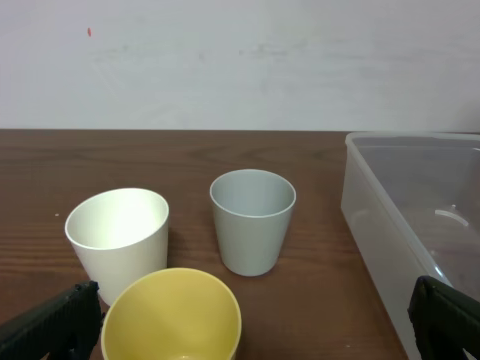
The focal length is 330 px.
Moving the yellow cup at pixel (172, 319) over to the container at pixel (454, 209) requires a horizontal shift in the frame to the right.
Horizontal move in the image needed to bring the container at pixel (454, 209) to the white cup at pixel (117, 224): left.
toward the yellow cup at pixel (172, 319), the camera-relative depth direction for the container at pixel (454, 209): closer
